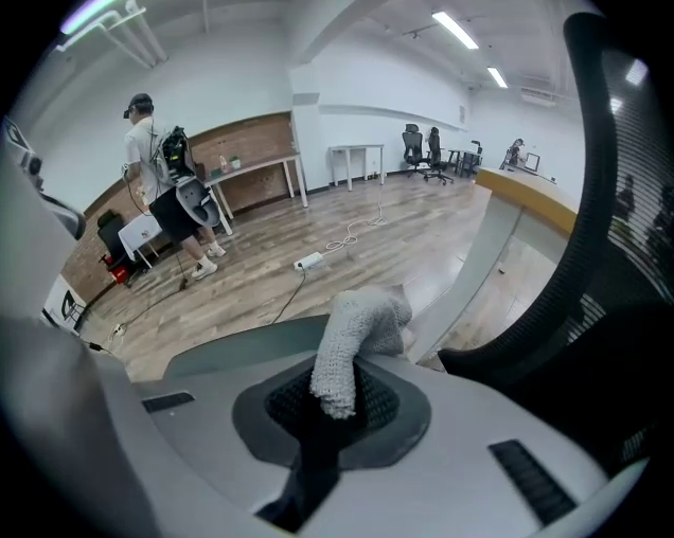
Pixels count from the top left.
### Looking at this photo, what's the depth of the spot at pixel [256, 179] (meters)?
2.162 meters

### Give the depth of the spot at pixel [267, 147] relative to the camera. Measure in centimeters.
196.7 centimeters

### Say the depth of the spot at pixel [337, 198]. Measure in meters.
2.250 meters

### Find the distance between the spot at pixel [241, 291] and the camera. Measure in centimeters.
106.6 centimeters

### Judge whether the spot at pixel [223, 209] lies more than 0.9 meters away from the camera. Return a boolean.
True

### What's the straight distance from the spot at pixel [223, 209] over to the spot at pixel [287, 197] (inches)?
42.1 inches

